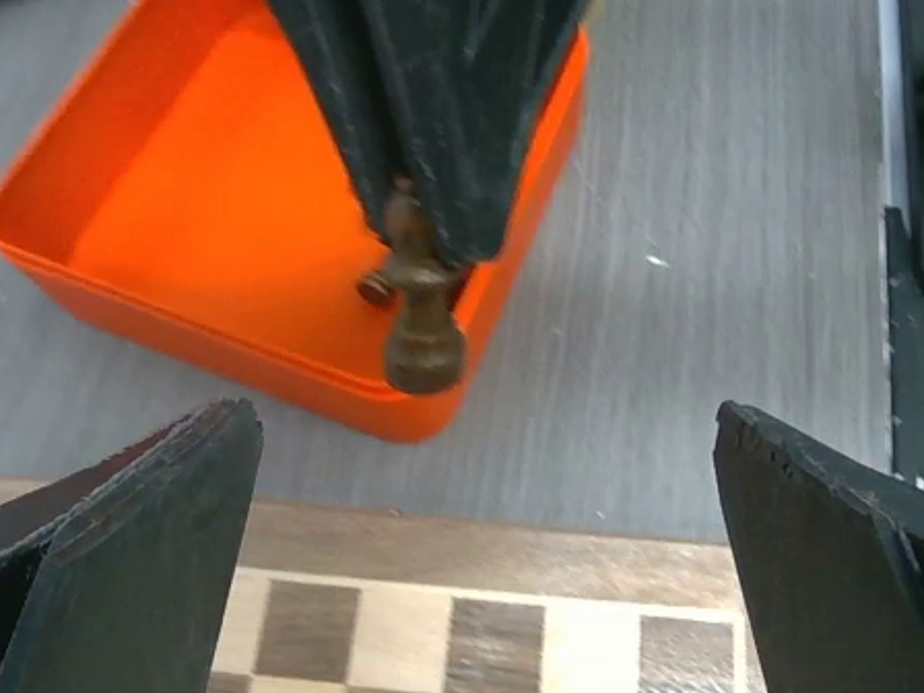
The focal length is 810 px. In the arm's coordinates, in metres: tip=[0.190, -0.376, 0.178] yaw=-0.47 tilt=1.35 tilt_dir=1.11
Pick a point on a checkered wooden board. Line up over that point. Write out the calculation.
Checkered wooden board: at (483, 669)
Spot straight below the gripper: (511, 564)
Offset right in the picture ~ -0.008 m
Offset up in the picture ~ -0.032 m
Picture right, in the arm's axes = (cos(yaw), sin(yaw)) = (cos(-0.47), sin(-0.47)) = (0.892, -0.453)
Picture up, in the arm's axes = (-sin(yaw), cos(yaw)) = (0.453, 0.892)
Move = offset right * picture right + offset up * picture up = -0.008 * (0.892, -0.453) + (-0.032) * (0.453, 0.892) = (-0.022, -0.025) m
Goal = tip + move = (0.190, -0.376) + (-0.022, -0.025) = (0.168, -0.401) m
Length of the move = sqrt((-0.022)**2 + (-0.025)**2) = 0.033 m
Lined up before moving (within 0.02 m)? 0.033 >= 0.02, so no
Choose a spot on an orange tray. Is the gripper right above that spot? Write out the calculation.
Orange tray: at (180, 207)
Spot straight below the gripper: (511, 564)
Offset right in the picture ~ -0.145 m
Offset up in the picture ~ 0.158 m
Picture right, in the arm's axes = (cos(yaw), sin(yaw)) = (cos(-0.47), sin(-0.47)) = (0.892, -0.453)
Picture up, in the arm's axes = (-sin(yaw), cos(yaw)) = (0.453, 0.892)
Move = offset right * picture right + offset up * picture up = -0.145 * (0.892, -0.453) + 0.158 * (0.453, 0.892) = (-0.058, 0.207) m
Goal = tip + move = (0.190, -0.376) + (-0.058, 0.207) = (0.132, -0.169) m
Length of the move = sqrt((-0.058)**2 + 0.207**2) = 0.215 m
Lined up (within 0.02 m)? 0.215 >= 0.02, so no
